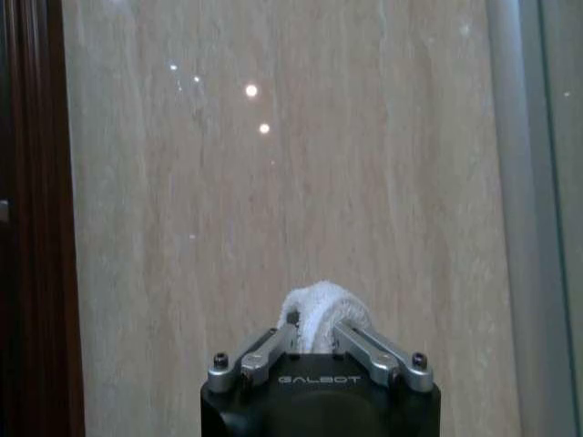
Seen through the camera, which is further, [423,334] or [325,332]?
[423,334]

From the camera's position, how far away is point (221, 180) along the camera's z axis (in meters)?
0.330

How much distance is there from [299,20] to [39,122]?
301 millimetres

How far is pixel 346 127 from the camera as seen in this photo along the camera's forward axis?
0.331 meters

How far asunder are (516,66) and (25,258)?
1.810ft

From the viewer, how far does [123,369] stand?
1.066 feet

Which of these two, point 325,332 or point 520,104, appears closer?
point 325,332

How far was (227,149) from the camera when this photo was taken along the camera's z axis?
332 mm

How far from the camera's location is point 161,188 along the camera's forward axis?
0.331m

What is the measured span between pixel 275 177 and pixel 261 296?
10.0 centimetres

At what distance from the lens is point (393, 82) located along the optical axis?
33.2 cm

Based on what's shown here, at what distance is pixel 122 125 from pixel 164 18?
0.344ft

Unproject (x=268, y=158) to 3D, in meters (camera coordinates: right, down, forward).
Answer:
(-0.030, -0.054, 0.331)

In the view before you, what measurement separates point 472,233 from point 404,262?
79 mm

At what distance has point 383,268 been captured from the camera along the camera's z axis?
0.326 metres

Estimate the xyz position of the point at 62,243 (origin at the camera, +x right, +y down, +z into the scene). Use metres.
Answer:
(-0.252, 0.016, 0.315)

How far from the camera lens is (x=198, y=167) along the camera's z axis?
0.331m

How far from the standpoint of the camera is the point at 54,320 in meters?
0.311

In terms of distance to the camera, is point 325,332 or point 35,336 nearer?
point 325,332

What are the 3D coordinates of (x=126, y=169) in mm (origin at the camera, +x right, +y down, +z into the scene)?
(-192, -46, 333)

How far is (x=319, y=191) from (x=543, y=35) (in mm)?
257
